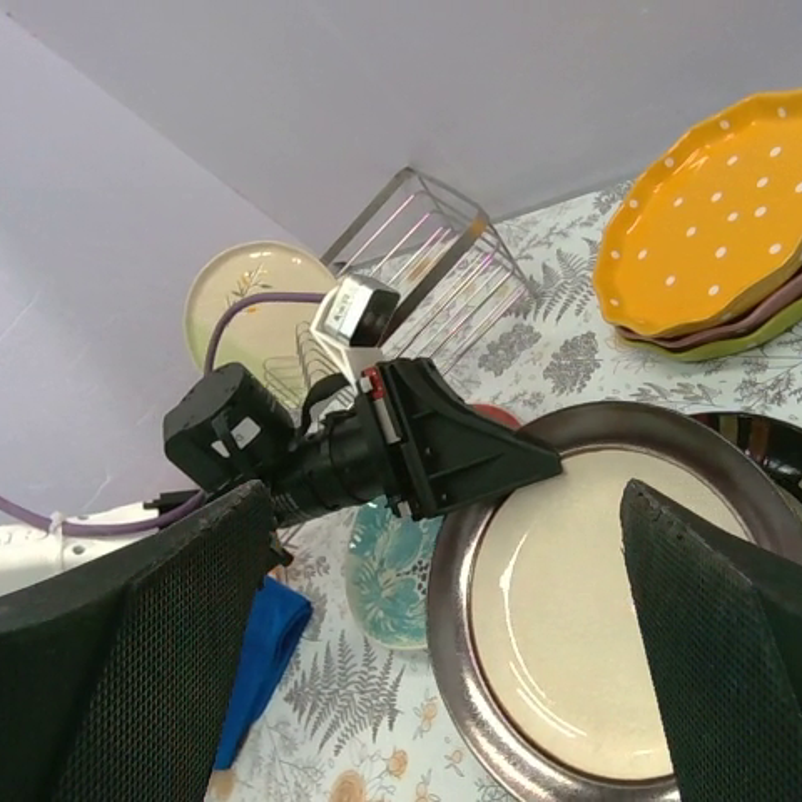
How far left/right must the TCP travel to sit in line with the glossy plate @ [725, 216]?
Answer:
Right by 192 millimeters.
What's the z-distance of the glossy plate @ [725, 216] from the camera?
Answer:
About 455 millimeters.
